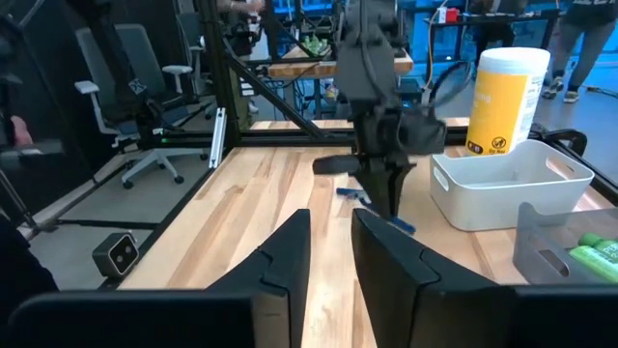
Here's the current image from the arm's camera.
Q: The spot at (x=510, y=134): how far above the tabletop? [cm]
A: 8.5 centimeters
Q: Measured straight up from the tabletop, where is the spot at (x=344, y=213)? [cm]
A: 0.0 centimeters
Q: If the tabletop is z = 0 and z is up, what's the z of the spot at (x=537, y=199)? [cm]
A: 6.5 centimeters
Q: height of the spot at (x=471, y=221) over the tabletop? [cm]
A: 2.8 centimeters
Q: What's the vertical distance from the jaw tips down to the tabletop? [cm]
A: 25.7 centimeters
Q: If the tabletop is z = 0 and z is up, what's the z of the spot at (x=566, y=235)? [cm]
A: 3.2 centimeters
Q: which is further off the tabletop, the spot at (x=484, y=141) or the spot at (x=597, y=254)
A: The spot at (x=484, y=141)
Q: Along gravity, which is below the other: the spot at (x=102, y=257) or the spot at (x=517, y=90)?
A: The spot at (x=102, y=257)
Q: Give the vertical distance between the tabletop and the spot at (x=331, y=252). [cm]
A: 0.0 centimeters
